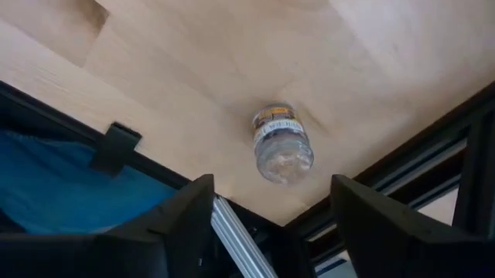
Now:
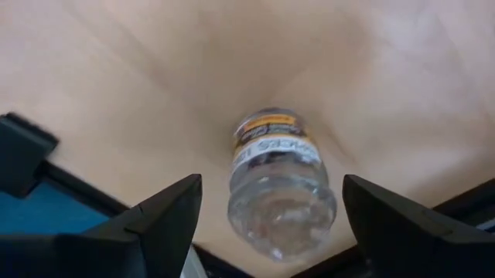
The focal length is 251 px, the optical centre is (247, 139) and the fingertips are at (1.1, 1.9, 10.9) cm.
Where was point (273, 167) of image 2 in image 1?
[277, 137]
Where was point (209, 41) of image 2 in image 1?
[235, 71]
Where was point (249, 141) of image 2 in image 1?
[263, 125]
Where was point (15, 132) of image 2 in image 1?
[118, 133]
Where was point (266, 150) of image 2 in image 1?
[273, 129]
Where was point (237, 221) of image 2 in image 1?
[262, 168]
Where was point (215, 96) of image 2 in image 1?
[239, 100]
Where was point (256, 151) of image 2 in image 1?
[268, 130]
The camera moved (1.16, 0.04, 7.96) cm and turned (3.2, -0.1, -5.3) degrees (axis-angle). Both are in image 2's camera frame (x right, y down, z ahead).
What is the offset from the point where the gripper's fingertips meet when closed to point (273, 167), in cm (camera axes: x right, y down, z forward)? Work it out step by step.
In image 1: (277, 137)
Lens distortion: small
Corrected for the turn = (277, 137) rotated by (-3.2, 0.1, 5.3) degrees = (277, 154)
Parallax in y = 154 - 167 = -13 px
Pixels from centre = 154 - 139 = 15 px
Depth = (focal length * move down - pixels from centre * move ahead) / parallax = (251 * 0.04 - 15 * 7.96) / (-13) = (10.04 - 119.4) / (-13) = -109.36 / (-13) = 8.4 cm
Right of the camera = (x - centre x) * depth / focal length = (273 - 247) * 8.4 / 251 = 0.9 cm
Down from the camera = (y - centre y) * depth / focal length = (167 - 139) * 8.4 / 251 = 0.9 cm
Offset = (right, down, depth) - fingertips = (0.9, 0.9, 8.4) - (1.1, 1.9, 10.9) = (-0.2, -1.0, -2.5) cm
Between the fingers? maybe
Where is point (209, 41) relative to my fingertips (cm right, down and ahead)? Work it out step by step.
In image 1: (235, 71)
Lens distortion: small
Corrected for the turn = (235, 71) rotated by (-3.2, 0.1, 5.3) degrees = (241, 85)
Parallax in y = 85 - 41 = 44 px
Pixels from centre = 85 - 139 = -54 px
Depth = (focal length * move down - pixels from centre * move ahead) / parallax = (251 * 0.04 - (-54) * 7.96) / 44 = (10.04 - (-429.84)) / 44 = 439.88 / 44 = 10.0 cm
Right of the camera = (x - centre x) * depth / focal length = (209 - 247) * 10.0 / 251 = -1.5 cm
Down from the camera = (y - centre y) * depth / focal length = (41 - 139) * 10.0 / 251 = -3.9 cm
Offset = (right, down, depth) - fingertips = (-1.5, -3.9, 10.0) - (1.1, 1.9, 10.9) = (-2.6, -5.8, -0.9) cm
Between the fingers? no
